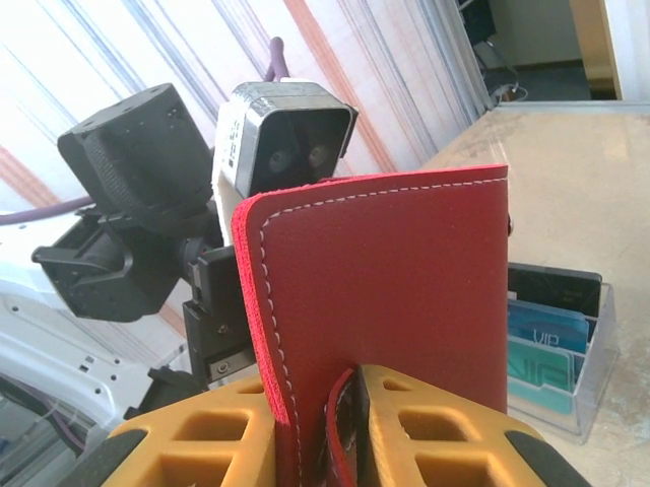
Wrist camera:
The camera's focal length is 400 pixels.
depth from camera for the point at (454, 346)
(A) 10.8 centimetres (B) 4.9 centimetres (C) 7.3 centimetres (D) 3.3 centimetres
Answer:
(A) 10.8 centimetres
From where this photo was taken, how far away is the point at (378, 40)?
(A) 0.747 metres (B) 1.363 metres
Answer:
(A) 0.747 metres
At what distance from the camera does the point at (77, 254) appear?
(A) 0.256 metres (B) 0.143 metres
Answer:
(A) 0.256 metres
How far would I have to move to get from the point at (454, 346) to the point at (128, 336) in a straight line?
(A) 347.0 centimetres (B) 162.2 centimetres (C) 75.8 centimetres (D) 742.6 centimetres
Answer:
(C) 75.8 centimetres
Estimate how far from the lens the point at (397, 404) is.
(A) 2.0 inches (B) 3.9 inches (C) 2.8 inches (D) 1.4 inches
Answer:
(C) 2.8 inches
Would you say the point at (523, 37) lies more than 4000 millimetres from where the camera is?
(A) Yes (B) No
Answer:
(B) No
